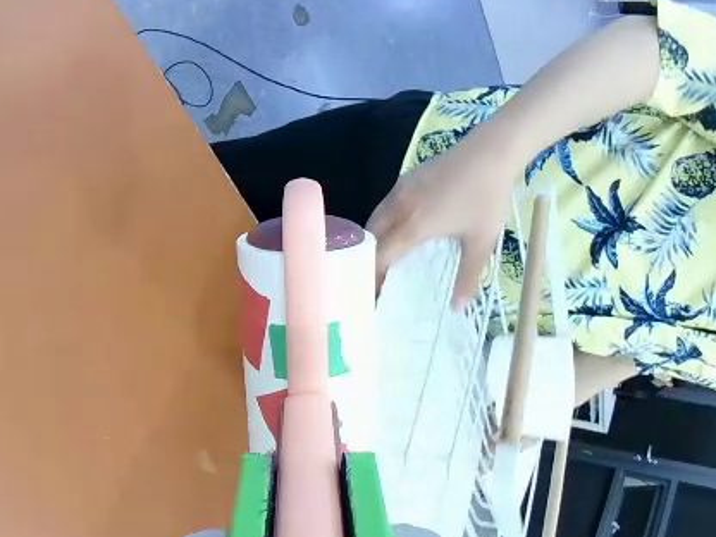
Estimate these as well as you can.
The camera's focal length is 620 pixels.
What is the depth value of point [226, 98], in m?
1.73 meters
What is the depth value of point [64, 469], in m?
0.44 meters
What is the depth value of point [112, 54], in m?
0.45 meters
